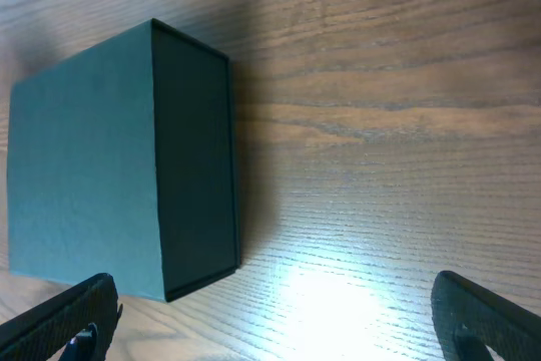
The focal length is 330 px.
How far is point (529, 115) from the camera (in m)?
0.174
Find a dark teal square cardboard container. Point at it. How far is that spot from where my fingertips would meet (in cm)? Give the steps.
Where the fingertips would meet: pixel (268, 298), depth ≈ 9.5 cm
Dark teal square cardboard container: pixel (122, 171), depth ≈ 21.9 cm
Forward = object depth - fingertip depth = 21.9 - 9.5 = 12.4 cm
Right of the fingertips ≈ -9.9 cm
Down from the fingertips ≈ -3.9 cm
Distance = √(forward² + right² + down²) = √(12.4² + (-9.9)² + (-3.9)²) = 16.3 cm
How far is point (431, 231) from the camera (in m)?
0.200
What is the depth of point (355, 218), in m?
0.224
